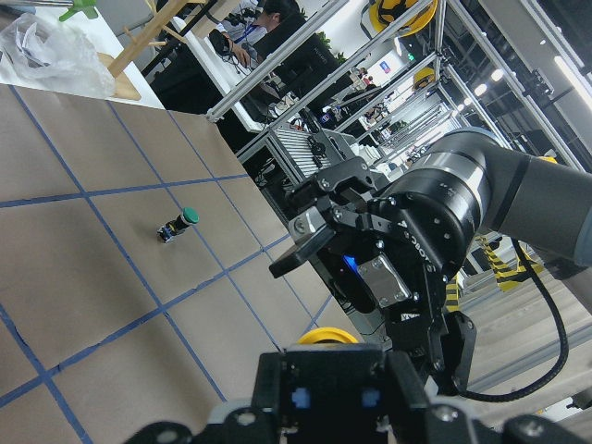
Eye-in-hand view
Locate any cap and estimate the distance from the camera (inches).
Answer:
326,336, 8.4 in
